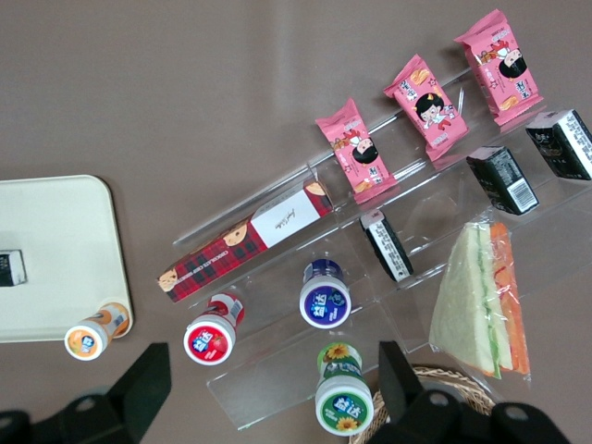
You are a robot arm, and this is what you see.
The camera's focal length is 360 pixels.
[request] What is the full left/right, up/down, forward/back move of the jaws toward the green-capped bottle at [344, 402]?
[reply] 5.1cm to the right, 13.8cm down and 16.2cm forward in the hand's frame.
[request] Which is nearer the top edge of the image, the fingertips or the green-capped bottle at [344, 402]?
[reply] The fingertips are nearer the top of the image than the green-capped bottle at [344, 402].
